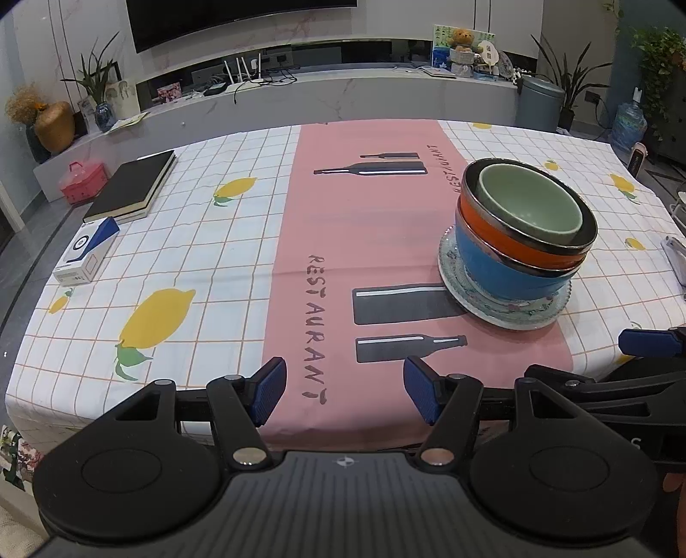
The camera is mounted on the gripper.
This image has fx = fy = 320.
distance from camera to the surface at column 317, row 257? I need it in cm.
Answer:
35.4 centimetres
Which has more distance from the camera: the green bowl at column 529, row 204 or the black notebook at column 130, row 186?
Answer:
the black notebook
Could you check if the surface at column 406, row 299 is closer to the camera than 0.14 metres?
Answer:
no
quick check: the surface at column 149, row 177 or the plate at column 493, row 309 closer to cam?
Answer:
the plate at column 493, row 309
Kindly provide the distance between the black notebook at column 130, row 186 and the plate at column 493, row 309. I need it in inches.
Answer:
23.5 inches
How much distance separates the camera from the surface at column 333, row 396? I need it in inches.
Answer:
9.8 inches
